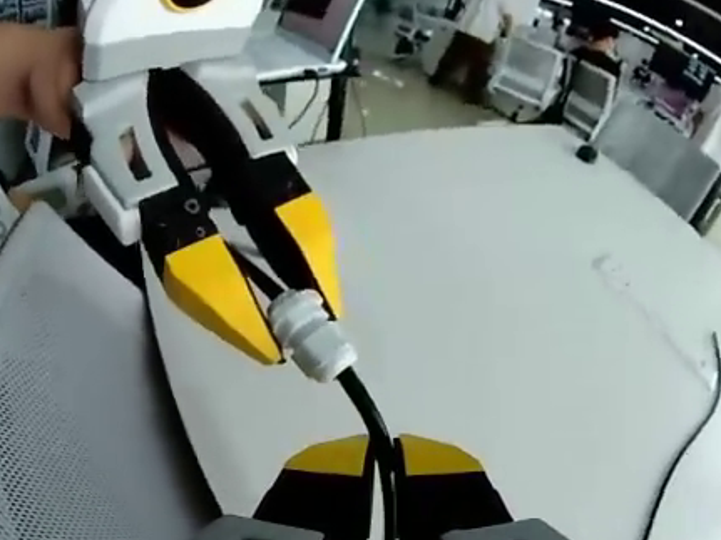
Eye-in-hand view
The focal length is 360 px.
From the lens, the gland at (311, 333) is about 4 inches away.
